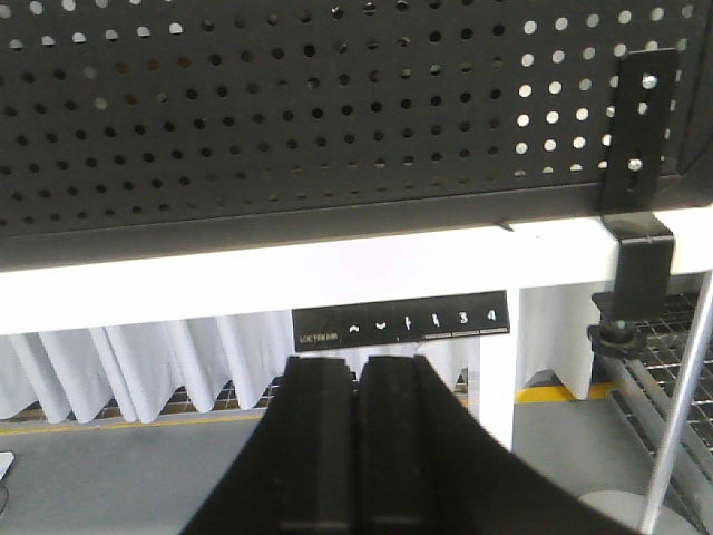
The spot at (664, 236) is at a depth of 12.1 inches.
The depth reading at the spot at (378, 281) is 12.8 inches.
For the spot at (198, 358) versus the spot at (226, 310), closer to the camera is the spot at (226, 310).
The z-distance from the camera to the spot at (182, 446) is 51.0 inches.
